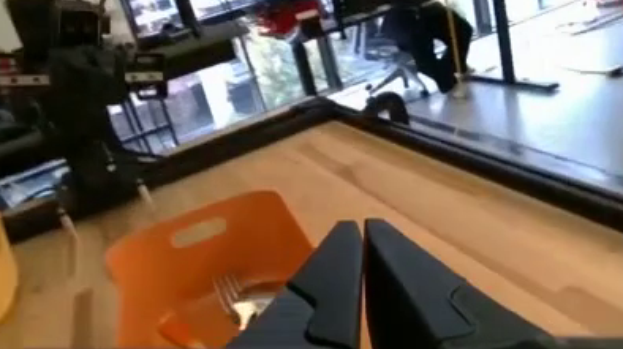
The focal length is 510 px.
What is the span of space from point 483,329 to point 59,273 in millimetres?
599

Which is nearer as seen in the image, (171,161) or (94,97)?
(94,97)

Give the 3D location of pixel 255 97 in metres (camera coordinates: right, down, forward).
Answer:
(-0.390, -0.543, 3.569)

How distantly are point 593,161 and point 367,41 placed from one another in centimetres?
198.3

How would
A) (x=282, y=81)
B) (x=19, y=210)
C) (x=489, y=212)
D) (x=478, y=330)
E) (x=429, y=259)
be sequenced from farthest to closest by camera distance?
(x=282, y=81) > (x=19, y=210) > (x=489, y=212) > (x=429, y=259) > (x=478, y=330)

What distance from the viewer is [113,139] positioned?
2.353ft

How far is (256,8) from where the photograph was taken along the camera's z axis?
282.8cm

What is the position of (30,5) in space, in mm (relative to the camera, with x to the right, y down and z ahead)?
(-314, -189, 563)

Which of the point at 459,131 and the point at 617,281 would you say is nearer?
the point at 617,281

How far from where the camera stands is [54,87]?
52.0cm

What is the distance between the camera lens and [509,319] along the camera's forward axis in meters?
0.065

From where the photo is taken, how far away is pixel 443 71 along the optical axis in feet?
11.523

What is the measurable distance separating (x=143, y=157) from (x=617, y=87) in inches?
116.59

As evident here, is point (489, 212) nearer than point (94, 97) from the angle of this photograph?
Yes

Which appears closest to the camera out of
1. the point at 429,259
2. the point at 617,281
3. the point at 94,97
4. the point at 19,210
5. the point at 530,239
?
the point at 429,259

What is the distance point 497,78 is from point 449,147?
3288mm

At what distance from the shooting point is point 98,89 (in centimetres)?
51.8

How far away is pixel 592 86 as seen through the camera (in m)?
3.031

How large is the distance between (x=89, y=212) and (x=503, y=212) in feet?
1.790

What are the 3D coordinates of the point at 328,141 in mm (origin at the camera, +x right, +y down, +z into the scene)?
(24, -48, 740)

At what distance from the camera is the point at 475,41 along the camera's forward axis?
151.88 inches

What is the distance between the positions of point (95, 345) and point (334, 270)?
41.3cm

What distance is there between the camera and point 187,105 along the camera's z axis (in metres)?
3.591
